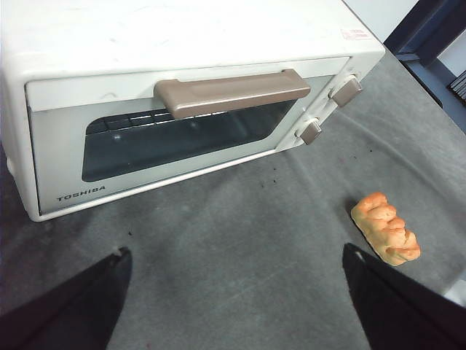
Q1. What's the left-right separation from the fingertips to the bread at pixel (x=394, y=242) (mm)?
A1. Right by 210 millimetres

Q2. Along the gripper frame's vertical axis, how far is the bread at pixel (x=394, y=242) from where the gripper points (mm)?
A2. Down by 172 millimetres

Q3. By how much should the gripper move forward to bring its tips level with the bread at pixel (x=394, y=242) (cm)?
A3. About 28.6 centimetres

